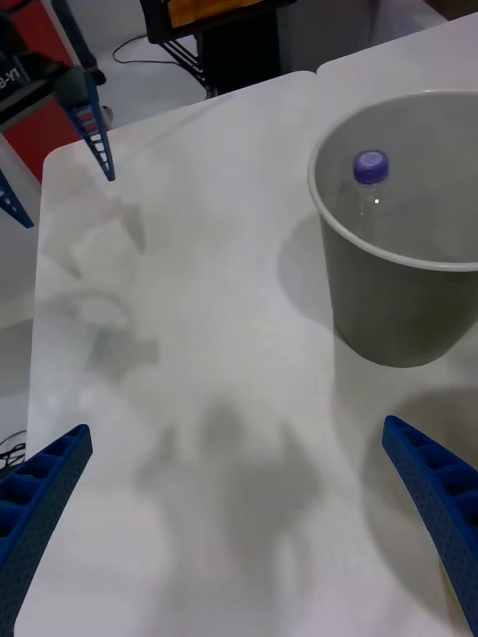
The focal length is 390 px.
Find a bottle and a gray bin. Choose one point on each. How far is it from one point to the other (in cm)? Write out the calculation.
Bottle: at (369, 168), depth: about 35.7 cm
Gray bin: at (399, 319), depth: about 34.6 cm
Difference in the image plane: about 14.1 cm
Depth difference = 35.7 - 34.6 = 1.1 cm
Total distance = sqrt(difference in the image plane^2 + depth difference^2) = sqrt(14.1^2 + 1.1^2) = 14.1 cm
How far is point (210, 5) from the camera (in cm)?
101.7
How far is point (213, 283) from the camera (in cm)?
57.9
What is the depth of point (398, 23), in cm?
186.9
